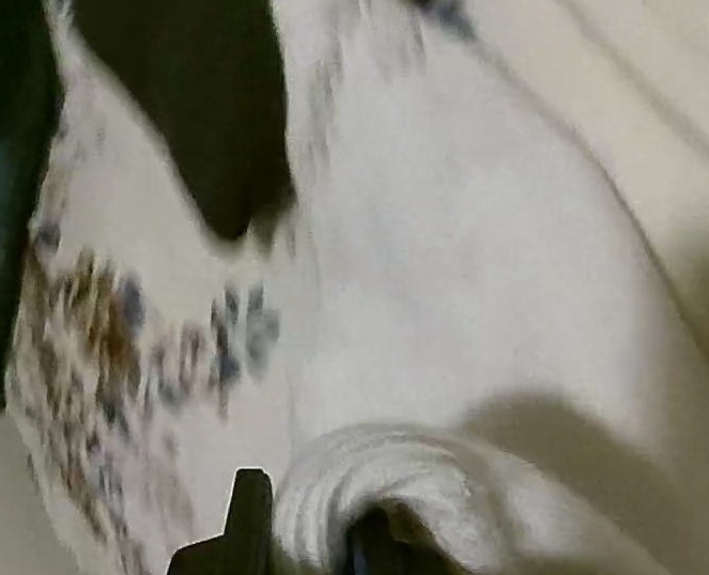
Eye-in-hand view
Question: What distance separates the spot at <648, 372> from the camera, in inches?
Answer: Its depth is about 7.1 inches.

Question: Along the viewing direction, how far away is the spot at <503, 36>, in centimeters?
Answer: 21.9 centimeters.

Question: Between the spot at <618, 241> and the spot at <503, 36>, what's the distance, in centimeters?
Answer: Around 8.6 centimeters.

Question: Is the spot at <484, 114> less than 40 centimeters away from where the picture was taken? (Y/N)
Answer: Y

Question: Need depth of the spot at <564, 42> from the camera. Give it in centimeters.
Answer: Looks like 20.4 centimeters.

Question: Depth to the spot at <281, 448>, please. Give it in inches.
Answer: The camera is 16.8 inches from the spot at <281, 448>.

